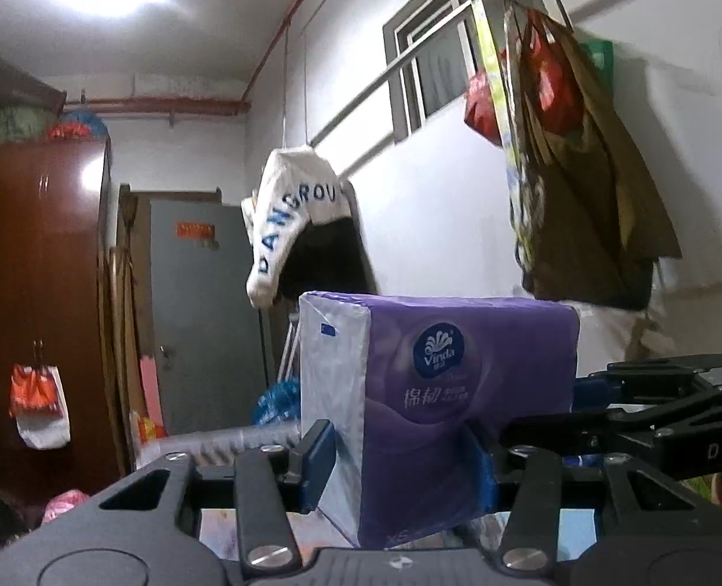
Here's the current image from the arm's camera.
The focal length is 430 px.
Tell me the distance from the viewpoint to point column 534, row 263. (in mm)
675mm
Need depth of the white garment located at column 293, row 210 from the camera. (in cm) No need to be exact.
144cm
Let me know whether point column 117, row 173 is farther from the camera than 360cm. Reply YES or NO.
NO
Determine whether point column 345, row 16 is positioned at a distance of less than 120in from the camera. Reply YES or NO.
YES
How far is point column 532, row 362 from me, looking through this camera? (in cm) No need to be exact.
15cm
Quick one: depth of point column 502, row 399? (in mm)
145mm
